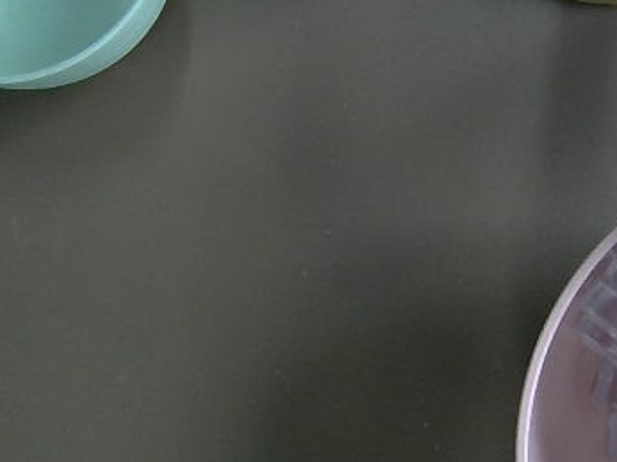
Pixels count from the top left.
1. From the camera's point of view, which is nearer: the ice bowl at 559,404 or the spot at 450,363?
The ice bowl at 559,404.
